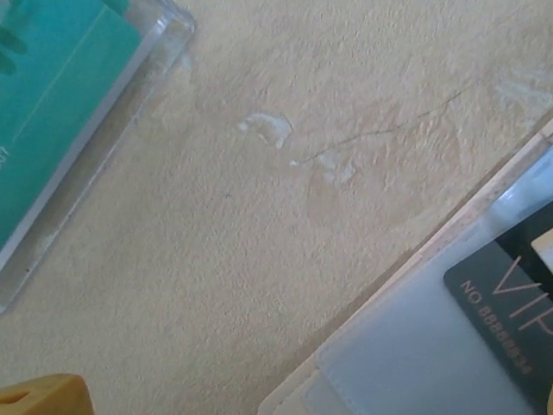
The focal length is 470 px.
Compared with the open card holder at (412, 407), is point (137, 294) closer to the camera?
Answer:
no
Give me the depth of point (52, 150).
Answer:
about 13.4cm
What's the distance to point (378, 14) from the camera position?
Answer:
about 13.2cm
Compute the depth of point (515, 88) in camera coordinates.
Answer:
about 11.9cm
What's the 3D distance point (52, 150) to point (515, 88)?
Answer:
about 12.8cm
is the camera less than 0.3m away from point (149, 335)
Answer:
yes
